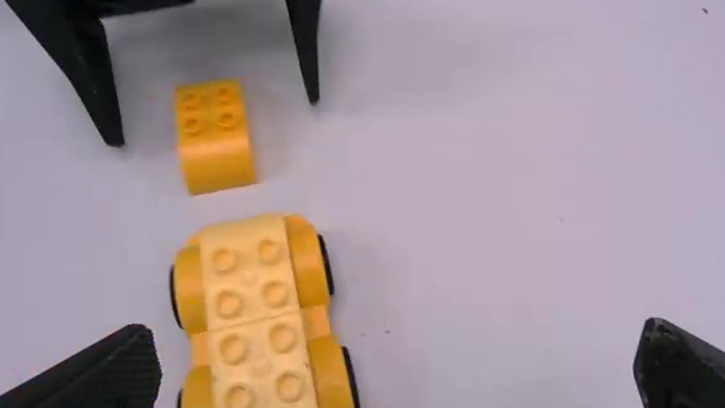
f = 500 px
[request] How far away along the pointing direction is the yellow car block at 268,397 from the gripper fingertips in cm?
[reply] 4.1cm
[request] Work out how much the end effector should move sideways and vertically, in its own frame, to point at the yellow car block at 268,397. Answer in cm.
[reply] 4.1cm left / 6.4cm down
